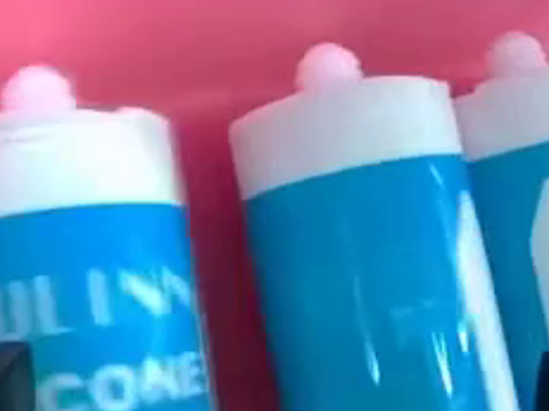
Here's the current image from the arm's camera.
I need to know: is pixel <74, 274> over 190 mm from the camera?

no

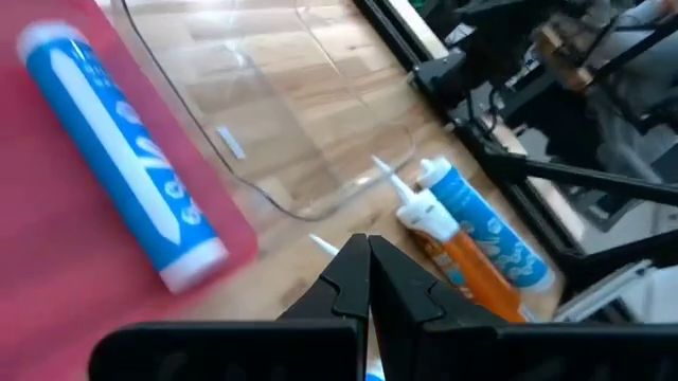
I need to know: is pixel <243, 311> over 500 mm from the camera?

no

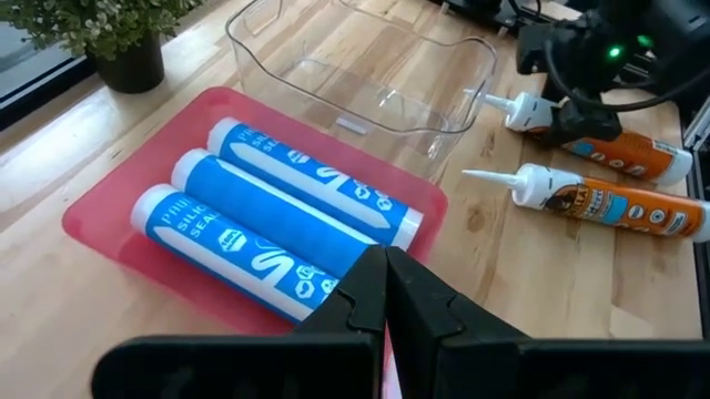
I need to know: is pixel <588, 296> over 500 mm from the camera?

no

